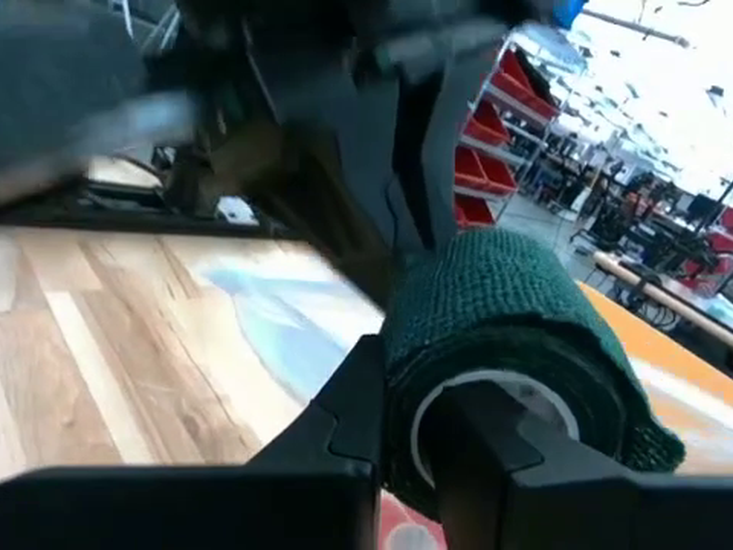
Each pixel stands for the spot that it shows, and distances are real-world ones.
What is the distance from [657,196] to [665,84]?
90.7cm

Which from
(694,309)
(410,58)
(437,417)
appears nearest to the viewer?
(437,417)

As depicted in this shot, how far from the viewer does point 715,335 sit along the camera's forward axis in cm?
213.2

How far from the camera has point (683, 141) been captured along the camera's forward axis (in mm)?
4087

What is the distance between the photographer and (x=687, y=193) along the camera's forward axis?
13.467 ft

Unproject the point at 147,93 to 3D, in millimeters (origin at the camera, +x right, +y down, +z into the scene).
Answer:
(-44, -36, 99)

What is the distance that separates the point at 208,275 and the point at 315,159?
38.1 cm

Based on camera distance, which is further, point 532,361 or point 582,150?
point 582,150

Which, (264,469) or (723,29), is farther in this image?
(723,29)

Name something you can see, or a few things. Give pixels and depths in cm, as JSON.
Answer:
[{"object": "dark green bandage roll", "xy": [510, 344], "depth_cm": 8.5}]

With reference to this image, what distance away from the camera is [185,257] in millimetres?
487

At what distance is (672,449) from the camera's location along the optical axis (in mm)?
90

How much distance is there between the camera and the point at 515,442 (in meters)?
0.064

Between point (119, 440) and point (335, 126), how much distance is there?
0.832 feet

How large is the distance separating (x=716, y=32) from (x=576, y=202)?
1618 mm

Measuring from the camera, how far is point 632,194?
4.350 m

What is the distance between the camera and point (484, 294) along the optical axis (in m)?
0.092

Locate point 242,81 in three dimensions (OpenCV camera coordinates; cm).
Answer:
(-2.7, -4.2, 10.8)
